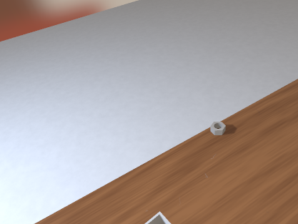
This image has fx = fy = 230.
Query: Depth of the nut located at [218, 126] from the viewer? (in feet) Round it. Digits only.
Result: 1
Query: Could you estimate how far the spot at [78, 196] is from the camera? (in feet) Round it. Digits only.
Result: 4
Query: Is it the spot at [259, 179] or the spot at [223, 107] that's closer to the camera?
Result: spot at [259, 179]
